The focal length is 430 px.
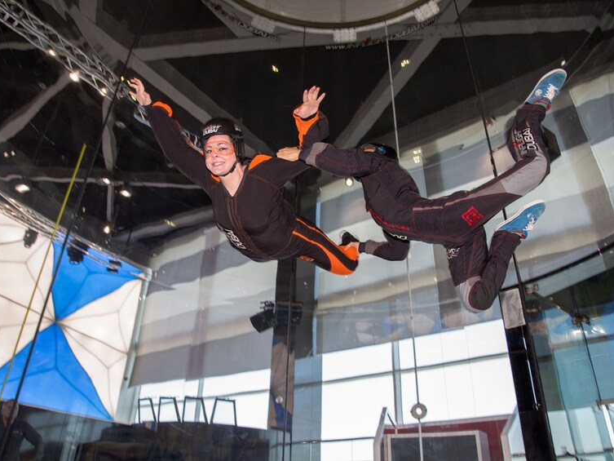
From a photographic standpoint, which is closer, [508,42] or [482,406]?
[482,406]

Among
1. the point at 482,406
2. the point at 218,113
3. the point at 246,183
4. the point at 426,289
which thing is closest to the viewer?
the point at 246,183

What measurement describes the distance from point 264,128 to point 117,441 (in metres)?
2.99

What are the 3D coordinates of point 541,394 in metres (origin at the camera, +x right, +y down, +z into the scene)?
(1.43, 1.00, 2.63)

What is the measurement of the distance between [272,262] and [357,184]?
3.75ft

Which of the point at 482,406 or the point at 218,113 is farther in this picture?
the point at 218,113

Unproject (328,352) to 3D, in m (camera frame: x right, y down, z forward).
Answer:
(0.17, 1.00, 3.54)

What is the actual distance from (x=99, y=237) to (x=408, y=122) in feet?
9.47

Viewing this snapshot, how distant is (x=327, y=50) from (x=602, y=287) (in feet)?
10.6

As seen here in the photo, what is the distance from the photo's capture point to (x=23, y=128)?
2.98m

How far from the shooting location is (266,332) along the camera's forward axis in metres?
3.68

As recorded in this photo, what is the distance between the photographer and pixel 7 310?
2.72 m

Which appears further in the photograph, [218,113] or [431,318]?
[218,113]

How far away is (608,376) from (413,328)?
1.17 meters

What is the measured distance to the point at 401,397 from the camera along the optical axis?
120 inches

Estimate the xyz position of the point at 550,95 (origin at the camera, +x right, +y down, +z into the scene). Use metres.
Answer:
(1.37, -0.75, 2.41)

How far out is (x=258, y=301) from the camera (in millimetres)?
3835

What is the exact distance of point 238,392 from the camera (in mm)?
3426

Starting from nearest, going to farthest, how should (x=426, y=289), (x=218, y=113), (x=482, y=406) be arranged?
(x=482, y=406) → (x=426, y=289) → (x=218, y=113)

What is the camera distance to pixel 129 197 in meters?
3.62

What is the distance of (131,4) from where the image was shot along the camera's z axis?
3608 millimetres

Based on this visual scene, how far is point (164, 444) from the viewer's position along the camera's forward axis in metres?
3.09

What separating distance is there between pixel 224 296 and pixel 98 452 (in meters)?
1.45
